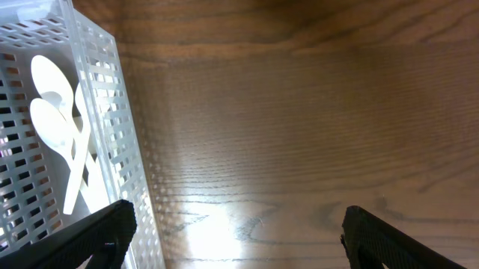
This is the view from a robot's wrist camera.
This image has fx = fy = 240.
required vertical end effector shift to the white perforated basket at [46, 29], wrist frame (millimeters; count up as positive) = 67
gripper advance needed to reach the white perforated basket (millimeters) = 165
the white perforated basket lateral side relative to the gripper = left
